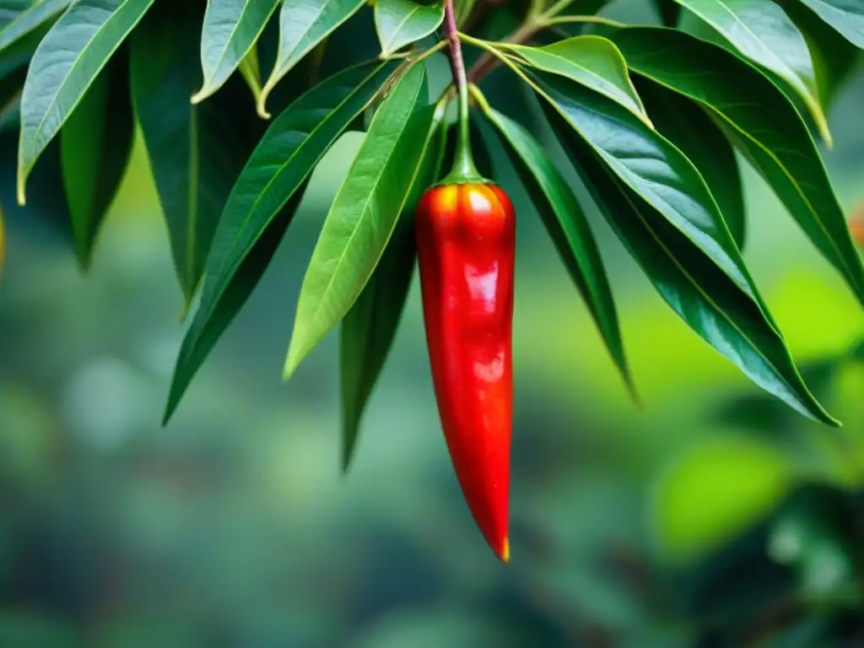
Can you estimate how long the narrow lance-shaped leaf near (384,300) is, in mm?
It comes to about 106 millimetres.
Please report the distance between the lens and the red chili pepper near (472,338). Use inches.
Its depth is about 11.8 inches.
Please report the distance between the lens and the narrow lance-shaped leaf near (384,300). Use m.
Roughly 0.344 metres from the viewpoint.
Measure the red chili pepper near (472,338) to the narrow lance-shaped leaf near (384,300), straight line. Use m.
The distance is about 0.050 metres.
